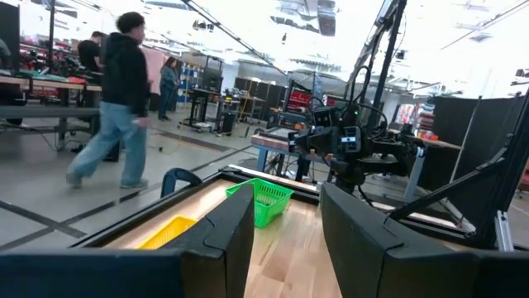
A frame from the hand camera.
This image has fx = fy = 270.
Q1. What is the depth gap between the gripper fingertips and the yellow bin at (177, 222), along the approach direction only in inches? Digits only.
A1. 10.3

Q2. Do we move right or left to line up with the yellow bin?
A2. left

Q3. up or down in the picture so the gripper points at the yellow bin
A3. down

